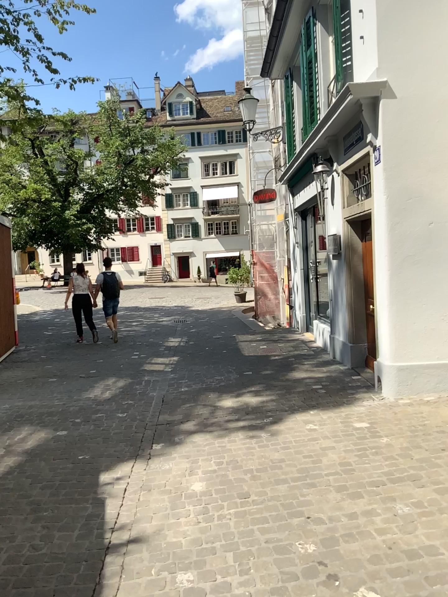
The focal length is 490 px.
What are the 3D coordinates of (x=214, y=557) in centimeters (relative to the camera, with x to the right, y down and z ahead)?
(-5, 128, 242)

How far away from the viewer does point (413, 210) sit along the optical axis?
4.78m

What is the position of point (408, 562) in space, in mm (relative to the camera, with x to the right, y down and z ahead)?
(831, 1203, 2230)

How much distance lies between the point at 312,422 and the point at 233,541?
1839mm

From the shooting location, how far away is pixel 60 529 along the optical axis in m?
2.81

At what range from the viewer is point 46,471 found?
3.60 metres

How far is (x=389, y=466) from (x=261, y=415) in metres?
1.56

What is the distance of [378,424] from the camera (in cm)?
401

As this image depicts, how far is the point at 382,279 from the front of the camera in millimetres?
4895

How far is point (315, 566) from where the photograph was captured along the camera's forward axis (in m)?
2.27

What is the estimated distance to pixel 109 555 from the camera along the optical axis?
2.55 m

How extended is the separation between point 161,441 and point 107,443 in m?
0.45

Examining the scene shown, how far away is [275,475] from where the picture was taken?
324 centimetres

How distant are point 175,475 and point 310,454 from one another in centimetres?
97

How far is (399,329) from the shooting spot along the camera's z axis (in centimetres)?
483

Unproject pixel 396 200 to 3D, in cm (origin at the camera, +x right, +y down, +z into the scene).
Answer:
(168, -94, 480)
